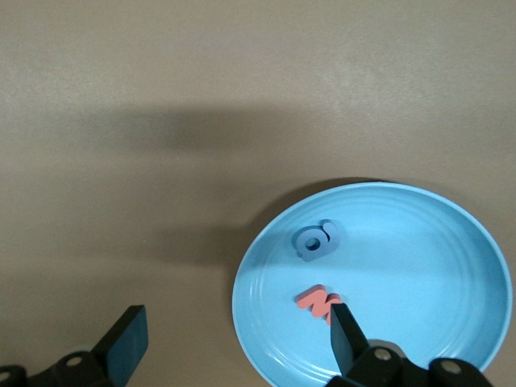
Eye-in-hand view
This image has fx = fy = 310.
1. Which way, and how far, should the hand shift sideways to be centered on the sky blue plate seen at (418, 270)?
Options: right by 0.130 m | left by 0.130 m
right by 0.130 m
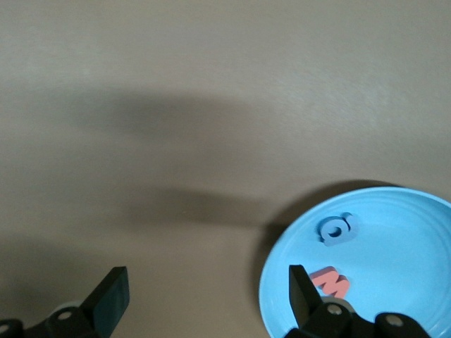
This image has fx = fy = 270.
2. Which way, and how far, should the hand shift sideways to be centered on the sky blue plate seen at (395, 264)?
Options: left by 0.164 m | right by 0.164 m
right by 0.164 m
